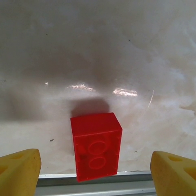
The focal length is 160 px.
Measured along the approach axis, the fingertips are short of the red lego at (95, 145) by 13 millimetres.
